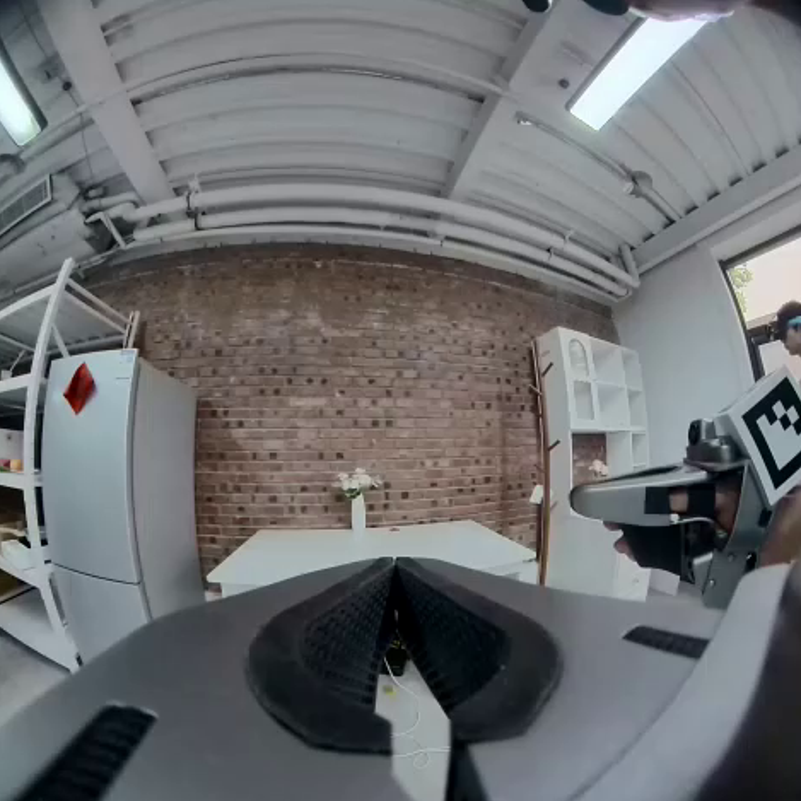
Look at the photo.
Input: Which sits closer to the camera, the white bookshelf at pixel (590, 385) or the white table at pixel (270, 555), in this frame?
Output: the white table
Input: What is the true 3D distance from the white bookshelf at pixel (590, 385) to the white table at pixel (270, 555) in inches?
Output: 79.8 inches
